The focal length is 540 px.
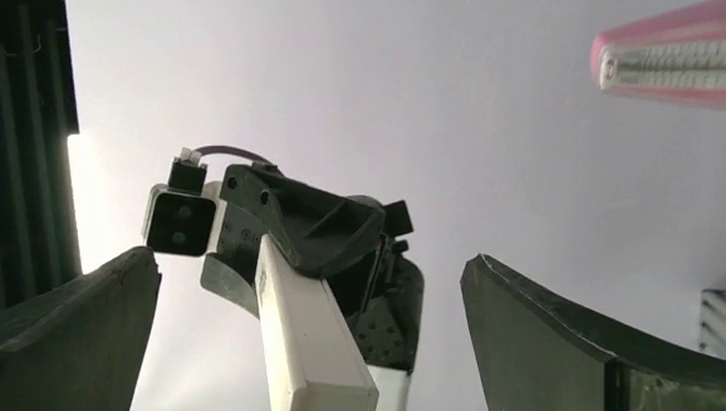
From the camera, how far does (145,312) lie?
13.2 centimetres

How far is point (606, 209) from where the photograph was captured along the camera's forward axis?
0.74 meters

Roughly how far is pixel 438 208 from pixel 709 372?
721 millimetres

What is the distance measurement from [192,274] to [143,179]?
0.17 meters

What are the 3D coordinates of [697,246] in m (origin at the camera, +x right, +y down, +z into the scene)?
(0.431, 0.053, 0.735)

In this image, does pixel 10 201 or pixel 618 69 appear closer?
pixel 618 69

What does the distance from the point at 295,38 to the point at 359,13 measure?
98 mm

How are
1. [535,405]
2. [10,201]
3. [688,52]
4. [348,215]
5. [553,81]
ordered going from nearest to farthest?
[535,405] < [348,215] < [688,52] < [553,81] < [10,201]

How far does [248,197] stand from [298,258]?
3.45 inches

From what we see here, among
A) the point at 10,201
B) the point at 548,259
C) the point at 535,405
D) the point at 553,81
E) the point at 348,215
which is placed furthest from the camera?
the point at 10,201

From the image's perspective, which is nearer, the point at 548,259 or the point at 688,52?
the point at 688,52

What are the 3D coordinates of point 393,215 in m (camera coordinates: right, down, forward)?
(0.022, 0.007, 0.418)

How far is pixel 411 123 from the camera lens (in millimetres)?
766

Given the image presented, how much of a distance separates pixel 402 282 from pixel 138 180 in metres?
0.59

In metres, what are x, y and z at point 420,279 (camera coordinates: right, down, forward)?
(0.046, 0.061, 0.457)

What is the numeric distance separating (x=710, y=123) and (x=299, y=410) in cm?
72.9

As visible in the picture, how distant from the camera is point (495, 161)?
75.7 cm

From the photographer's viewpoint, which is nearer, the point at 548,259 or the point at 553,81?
the point at 553,81

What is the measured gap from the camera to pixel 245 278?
303mm

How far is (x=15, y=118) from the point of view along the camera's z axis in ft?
4.73

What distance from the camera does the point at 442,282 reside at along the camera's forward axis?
31.67 inches

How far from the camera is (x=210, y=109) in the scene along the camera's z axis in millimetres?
814

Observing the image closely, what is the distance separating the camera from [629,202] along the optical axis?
738mm
